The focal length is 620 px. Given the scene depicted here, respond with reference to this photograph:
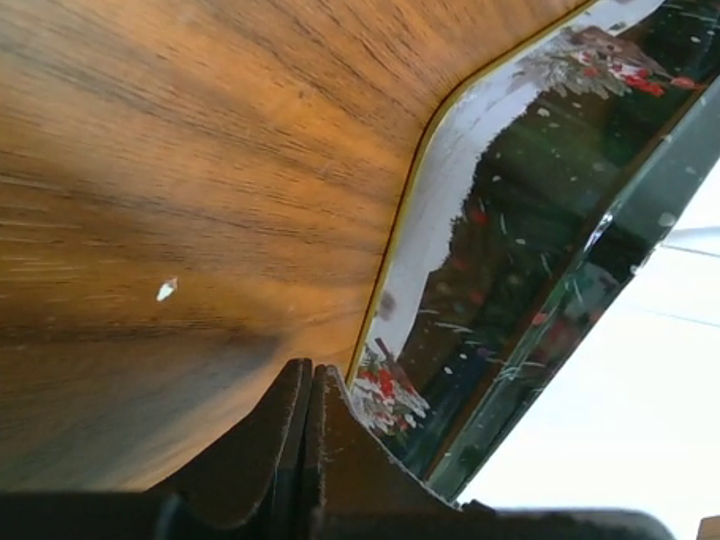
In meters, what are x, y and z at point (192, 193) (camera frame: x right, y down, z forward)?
(-0.024, -0.011, 0.087)

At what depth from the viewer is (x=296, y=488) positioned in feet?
0.262

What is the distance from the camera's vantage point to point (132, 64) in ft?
0.214

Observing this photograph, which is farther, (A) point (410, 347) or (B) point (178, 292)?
(A) point (410, 347)

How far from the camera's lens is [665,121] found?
15.2cm

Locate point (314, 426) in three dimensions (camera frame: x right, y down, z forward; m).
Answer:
(-0.007, 0.025, 0.099)

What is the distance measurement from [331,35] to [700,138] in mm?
105

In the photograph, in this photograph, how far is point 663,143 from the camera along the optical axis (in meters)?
0.145

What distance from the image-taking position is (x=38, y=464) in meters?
0.098

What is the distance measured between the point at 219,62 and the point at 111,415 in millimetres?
65

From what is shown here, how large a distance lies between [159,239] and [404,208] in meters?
0.086

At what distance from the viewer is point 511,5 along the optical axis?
0.139 m

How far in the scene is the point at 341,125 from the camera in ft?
0.361

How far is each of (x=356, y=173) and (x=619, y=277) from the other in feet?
0.200

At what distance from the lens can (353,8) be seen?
9.1 centimetres

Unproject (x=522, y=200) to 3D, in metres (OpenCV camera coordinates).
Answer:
(0.037, -0.016, 0.141)

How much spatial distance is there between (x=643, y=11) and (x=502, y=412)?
13.3 centimetres

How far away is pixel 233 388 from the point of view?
14.4cm

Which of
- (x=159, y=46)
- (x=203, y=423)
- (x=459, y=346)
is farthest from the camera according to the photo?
(x=459, y=346)

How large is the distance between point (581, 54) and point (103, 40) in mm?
141

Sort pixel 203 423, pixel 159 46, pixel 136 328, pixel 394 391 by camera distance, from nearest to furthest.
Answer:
pixel 159 46 → pixel 136 328 → pixel 203 423 → pixel 394 391

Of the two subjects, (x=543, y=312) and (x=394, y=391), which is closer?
(x=543, y=312)

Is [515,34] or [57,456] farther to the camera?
[515,34]
